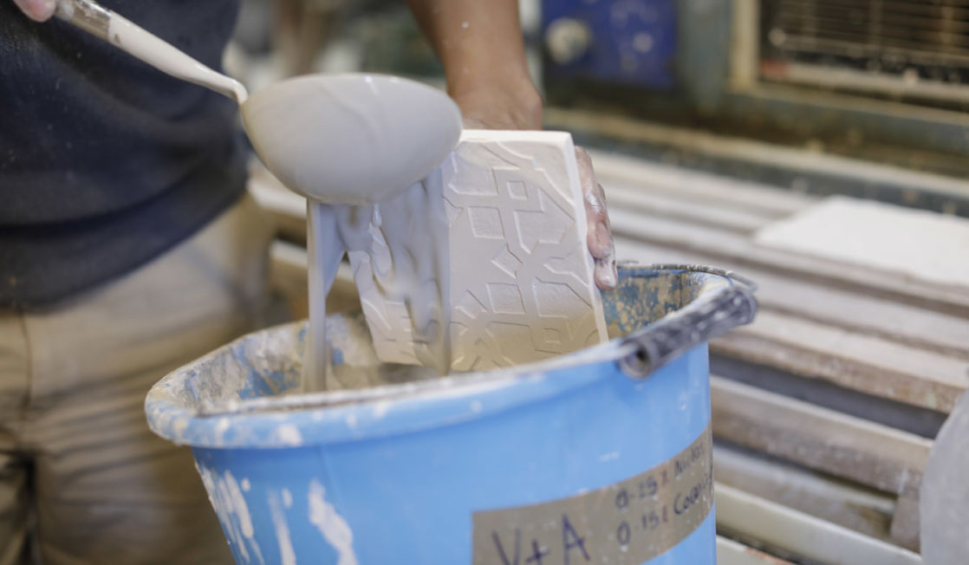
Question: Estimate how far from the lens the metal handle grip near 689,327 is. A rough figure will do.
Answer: 665 millimetres.

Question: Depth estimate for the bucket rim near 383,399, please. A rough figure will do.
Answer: 645 millimetres.

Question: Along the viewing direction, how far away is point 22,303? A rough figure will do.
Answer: 910 millimetres.

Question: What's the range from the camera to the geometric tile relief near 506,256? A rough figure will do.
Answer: 820 millimetres.

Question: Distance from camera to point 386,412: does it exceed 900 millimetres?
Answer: No.

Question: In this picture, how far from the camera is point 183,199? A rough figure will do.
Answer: 975 millimetres.

